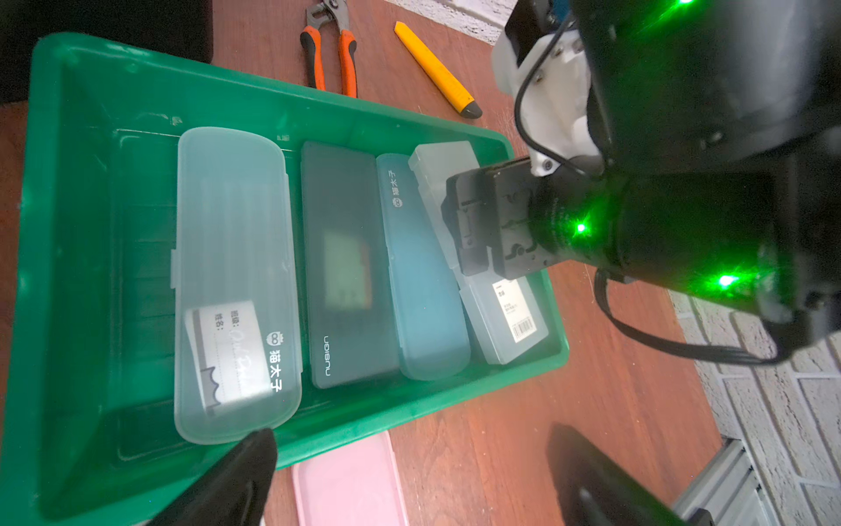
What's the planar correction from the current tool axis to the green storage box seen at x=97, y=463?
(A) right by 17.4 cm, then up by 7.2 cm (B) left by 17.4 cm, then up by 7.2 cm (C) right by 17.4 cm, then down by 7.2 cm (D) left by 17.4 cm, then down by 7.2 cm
(D) left by 17.4 cm, then down by 7.2 cm
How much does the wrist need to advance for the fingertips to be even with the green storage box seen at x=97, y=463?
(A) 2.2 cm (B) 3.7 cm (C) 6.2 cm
(B) 3.7 cm
